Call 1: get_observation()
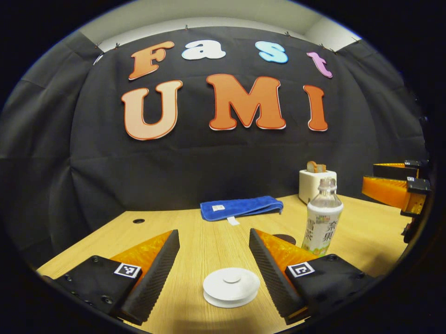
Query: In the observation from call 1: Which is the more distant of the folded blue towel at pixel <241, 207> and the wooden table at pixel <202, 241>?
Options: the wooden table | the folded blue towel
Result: the folded blue towel
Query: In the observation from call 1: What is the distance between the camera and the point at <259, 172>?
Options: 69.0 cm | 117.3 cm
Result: 69.0 cm
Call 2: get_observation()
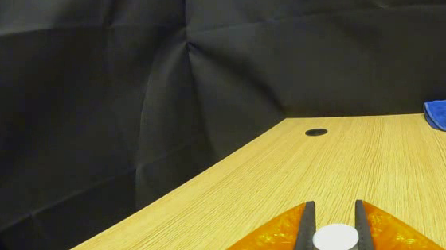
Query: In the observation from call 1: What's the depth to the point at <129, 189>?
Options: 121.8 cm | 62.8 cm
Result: 62.8 cm
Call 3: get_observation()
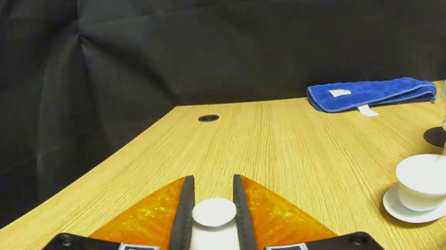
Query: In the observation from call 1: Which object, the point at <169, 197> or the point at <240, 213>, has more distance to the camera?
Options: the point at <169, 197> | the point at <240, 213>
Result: the point at <169, 197>
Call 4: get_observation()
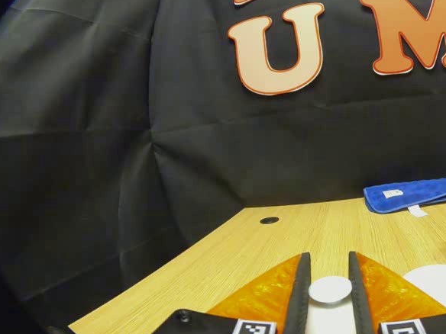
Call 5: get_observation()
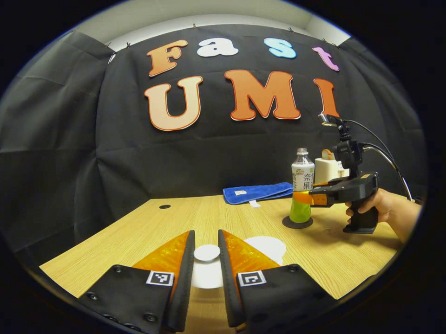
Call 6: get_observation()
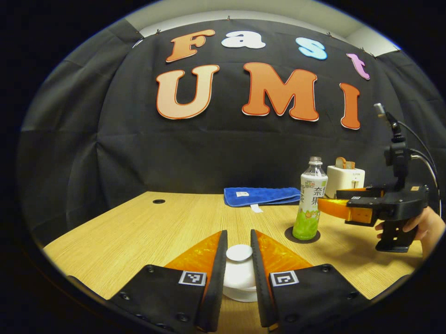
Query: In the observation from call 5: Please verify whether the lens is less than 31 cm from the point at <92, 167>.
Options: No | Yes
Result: No
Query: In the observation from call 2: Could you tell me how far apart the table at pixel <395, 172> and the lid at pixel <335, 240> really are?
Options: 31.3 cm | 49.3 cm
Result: 31.3 cm
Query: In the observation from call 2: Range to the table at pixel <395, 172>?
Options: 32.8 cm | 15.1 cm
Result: 32.8 cm
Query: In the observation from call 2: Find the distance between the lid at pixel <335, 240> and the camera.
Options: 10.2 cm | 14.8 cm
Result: 10.2 cm
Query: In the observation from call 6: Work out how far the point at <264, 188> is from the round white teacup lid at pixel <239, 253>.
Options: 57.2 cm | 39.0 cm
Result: 57.2 cm
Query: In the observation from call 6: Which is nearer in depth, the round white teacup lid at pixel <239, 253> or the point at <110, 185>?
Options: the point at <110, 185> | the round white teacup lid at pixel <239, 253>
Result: the round white teacup lid at pixel <239, 253>
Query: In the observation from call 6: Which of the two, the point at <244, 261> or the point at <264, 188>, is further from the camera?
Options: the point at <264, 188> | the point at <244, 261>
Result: the point at <264, 188>
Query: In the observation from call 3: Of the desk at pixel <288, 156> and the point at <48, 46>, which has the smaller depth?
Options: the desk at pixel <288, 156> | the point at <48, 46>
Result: the desk at pixel <288, 156>
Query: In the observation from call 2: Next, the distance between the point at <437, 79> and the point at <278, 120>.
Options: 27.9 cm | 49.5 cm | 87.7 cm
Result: 49.5 cm
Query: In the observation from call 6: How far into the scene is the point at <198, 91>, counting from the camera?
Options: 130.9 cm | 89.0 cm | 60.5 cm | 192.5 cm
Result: 60.5 cm
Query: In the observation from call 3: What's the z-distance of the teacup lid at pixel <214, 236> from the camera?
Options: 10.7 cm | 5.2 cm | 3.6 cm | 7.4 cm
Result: 10.7 cm
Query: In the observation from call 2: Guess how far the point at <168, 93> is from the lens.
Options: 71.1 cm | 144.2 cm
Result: 71.1 cm
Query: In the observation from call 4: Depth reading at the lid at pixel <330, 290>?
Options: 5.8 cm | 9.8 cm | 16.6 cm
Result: 9.8 cm
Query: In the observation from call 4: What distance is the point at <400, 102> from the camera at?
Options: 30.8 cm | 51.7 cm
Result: 51.7 cm
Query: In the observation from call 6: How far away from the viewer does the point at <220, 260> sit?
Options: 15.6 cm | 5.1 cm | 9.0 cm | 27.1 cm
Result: 9.0 cm
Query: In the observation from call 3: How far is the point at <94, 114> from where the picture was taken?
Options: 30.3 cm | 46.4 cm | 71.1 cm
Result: 71.1 cm
